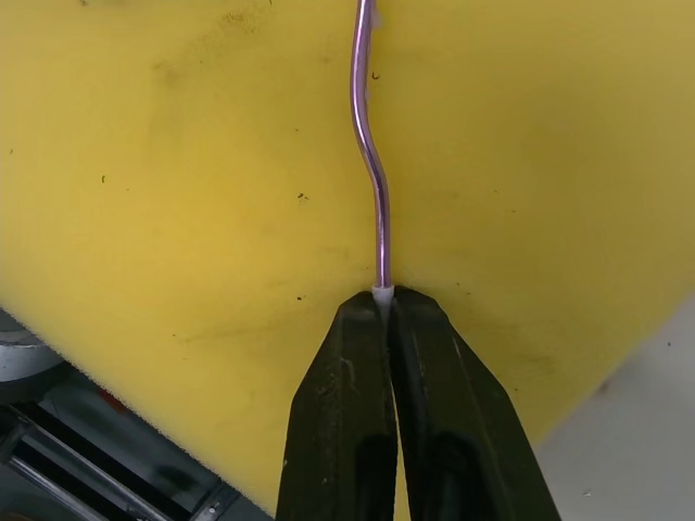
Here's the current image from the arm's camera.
In this image, the depth of the surface at 679,107 is roughly 84 millimeters.
The depth of the thin candle at 373,175 is 90 millimeters.
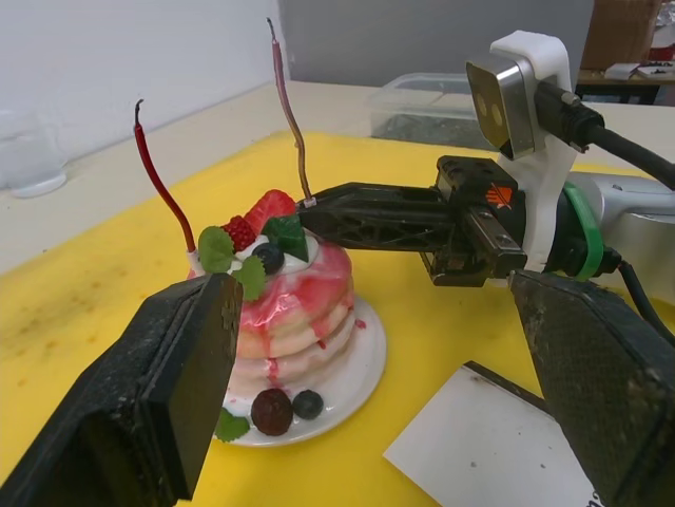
In this image, the depth of the surface at 232,424 is roughly 190 millimeters.
The depth of the surface at 564,271 is 198 millimeters.
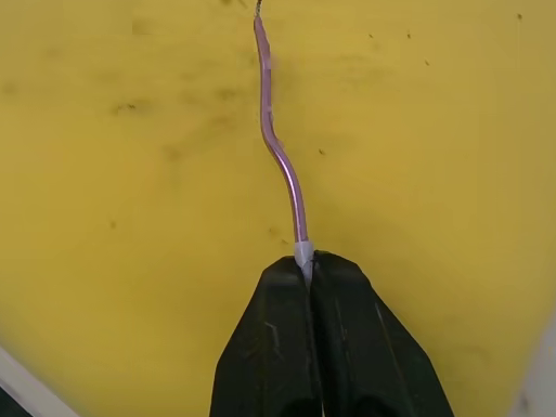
In this image, the depth of the bent pinkish candle at 280,148 is roughly 125 millimeters.
The depth of the surface at 18,404 is 116 millimeters.
